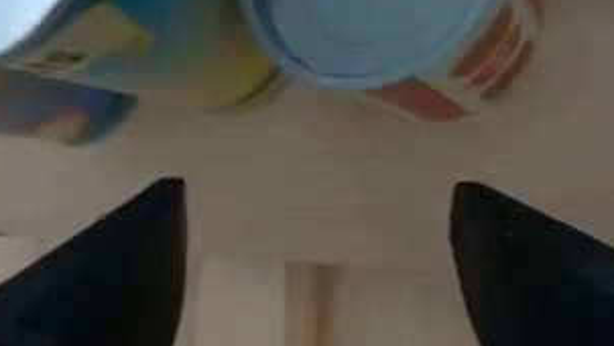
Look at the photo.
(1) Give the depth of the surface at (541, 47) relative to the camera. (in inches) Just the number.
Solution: 7.4
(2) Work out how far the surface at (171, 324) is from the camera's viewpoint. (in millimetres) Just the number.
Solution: 95
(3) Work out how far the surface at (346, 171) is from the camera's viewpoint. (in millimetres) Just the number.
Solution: 212
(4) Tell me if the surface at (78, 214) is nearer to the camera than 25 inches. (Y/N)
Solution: Y.
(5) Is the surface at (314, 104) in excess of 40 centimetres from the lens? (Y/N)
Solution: N.
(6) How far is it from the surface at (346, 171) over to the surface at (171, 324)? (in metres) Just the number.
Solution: 0.123
